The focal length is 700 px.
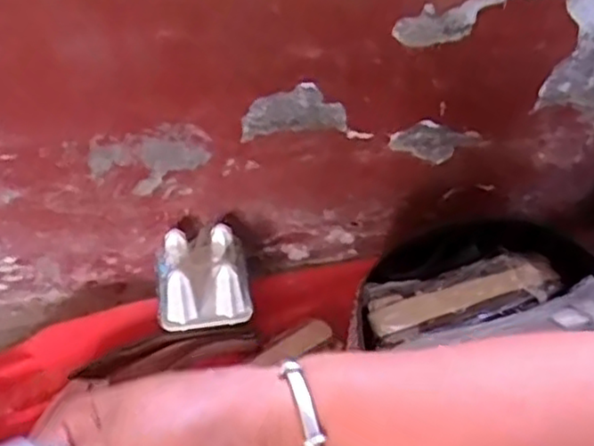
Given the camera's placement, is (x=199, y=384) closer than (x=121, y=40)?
Yes

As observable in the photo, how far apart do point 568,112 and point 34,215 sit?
74.8cm

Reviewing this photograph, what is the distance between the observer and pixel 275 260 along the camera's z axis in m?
1.078

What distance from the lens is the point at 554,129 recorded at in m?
0.993

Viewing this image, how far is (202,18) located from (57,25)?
155 mm

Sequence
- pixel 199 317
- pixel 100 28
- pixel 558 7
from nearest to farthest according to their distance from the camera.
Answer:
1. pixel 100 28
2. pixel 558 7
3. pixel 199 317

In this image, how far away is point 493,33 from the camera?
2.817ft

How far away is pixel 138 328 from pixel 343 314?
0.296 metres

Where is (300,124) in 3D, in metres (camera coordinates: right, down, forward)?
(0.005, -0.126, 0.896)

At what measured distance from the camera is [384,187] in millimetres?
1009

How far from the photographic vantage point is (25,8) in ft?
2.397

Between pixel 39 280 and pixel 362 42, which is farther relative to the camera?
pixel 39 280

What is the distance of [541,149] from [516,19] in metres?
0.234

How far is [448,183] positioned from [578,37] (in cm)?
26.6

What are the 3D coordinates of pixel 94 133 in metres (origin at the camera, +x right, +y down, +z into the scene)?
(-0.248, -0.110, 0.863)

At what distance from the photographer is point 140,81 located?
0.831 metres

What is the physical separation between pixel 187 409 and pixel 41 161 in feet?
2.216

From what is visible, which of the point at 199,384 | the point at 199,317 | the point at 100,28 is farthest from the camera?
the point at 199,317

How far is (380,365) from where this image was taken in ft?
0.961

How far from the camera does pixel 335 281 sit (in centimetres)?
108.7

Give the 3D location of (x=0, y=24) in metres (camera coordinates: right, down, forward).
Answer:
(-0.310, -0.207, 0.736)

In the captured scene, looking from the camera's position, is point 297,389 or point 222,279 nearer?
point 297,389

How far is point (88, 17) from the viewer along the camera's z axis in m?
0.758
